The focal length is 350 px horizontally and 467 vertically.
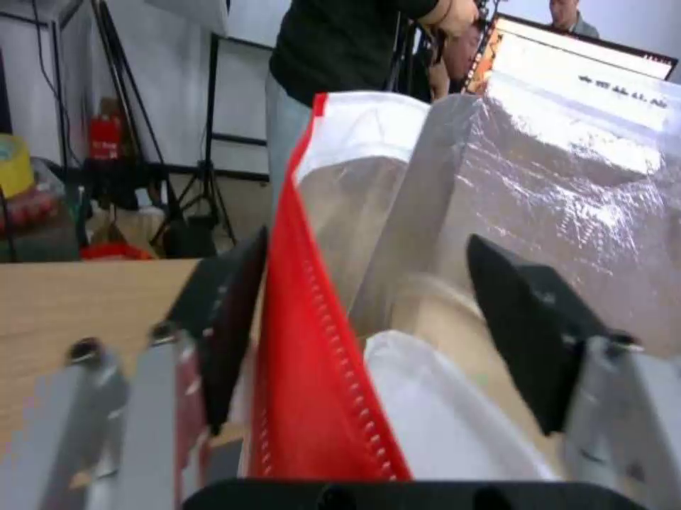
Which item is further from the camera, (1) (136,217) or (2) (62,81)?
(1) (136,217)

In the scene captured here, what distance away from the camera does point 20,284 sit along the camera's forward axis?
1.341 ft

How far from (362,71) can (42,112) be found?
120.9cm

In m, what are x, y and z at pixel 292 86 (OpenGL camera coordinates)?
(-0.121, 0.352, -0.925)

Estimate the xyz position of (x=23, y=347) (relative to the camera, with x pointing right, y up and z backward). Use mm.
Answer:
(-321, -66, -351)

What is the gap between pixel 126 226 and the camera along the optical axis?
1.640m

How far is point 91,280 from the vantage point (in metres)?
0.441

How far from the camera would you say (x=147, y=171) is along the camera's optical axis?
2028 mm

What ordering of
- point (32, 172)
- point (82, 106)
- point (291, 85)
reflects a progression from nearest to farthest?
point (32, 172)
point (291, 85)
point (82, 106)

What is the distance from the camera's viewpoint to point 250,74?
2.618 meters

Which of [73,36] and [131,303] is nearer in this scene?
[131,303]

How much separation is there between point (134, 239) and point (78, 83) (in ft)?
2.129

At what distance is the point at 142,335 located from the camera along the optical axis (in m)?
0.403

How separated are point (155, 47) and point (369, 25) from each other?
2.072 metres

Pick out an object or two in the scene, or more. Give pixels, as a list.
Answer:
- white rounded container (440, 417)

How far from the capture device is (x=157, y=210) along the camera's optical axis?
181.8 cm

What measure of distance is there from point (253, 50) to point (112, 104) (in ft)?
3.254

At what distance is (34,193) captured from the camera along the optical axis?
628 mm
